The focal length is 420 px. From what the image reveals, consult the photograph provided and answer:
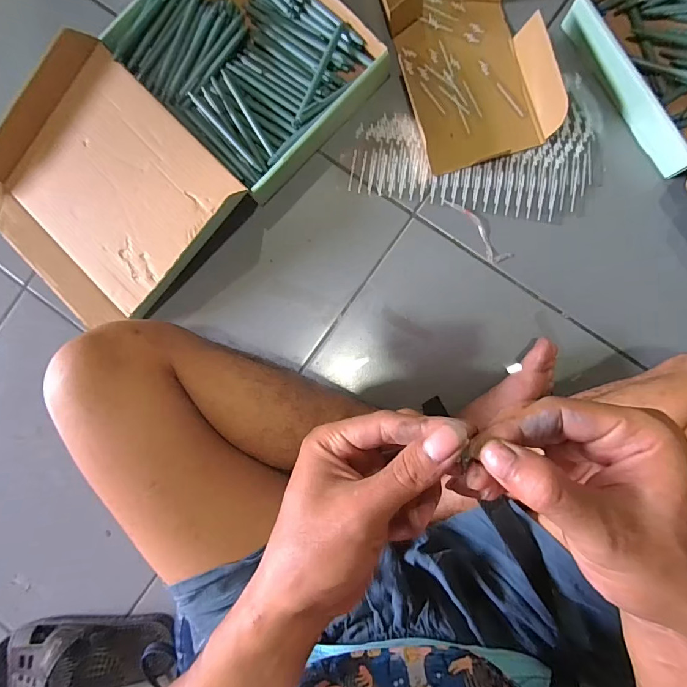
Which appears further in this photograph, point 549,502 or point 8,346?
point 8,346

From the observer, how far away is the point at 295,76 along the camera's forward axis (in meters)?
0.563

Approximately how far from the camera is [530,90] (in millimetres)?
555

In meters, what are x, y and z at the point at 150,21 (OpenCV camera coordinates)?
(-0.259, -0.431, 0.549)

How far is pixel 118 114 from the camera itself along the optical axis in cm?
55.1

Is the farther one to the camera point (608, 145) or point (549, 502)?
point (608, 145)

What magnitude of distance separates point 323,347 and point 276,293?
0.103m

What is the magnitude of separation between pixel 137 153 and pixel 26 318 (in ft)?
0.948

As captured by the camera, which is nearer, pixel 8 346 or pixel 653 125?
pixel 653 125

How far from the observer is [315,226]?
0.581 m

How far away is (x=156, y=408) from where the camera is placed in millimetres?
382

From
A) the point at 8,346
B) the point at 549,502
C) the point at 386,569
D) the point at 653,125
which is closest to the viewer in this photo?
the point at 549,502

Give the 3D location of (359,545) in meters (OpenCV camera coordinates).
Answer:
(0.007, 0.095, 0.196)

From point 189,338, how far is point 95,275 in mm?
265

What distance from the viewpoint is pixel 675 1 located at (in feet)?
1.768

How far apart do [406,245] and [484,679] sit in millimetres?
460

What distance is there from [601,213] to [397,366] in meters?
0.337

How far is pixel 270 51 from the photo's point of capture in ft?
1.863

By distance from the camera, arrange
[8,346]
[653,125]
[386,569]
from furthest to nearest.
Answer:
1. [8,346]
2. [653,125]
3. [386,569]

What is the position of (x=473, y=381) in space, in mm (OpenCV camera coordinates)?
(170, 49, 552)

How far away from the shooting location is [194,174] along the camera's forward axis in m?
0.544

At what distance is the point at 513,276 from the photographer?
559 mm

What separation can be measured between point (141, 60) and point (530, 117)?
527mm
